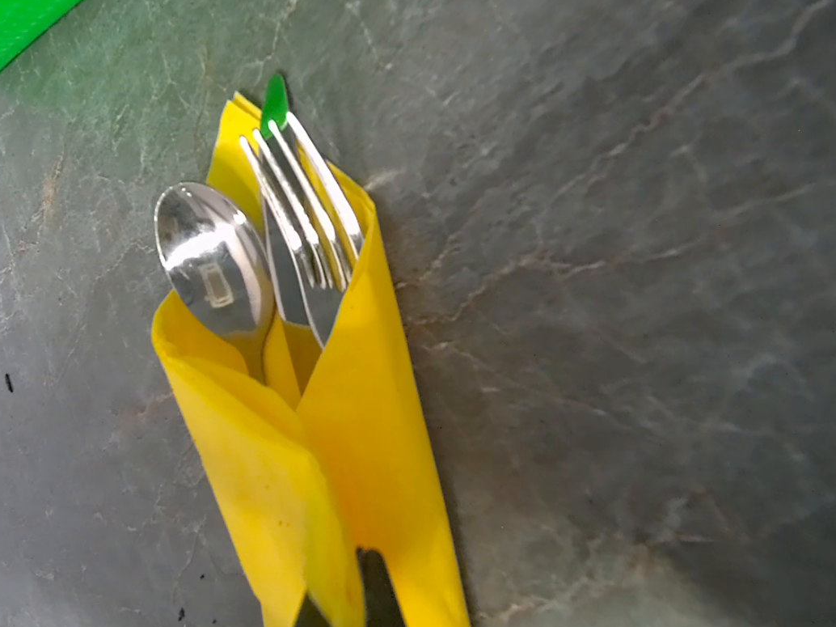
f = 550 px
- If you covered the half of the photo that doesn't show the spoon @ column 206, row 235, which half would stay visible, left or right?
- Left
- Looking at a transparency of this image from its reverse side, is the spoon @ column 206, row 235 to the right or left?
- Right
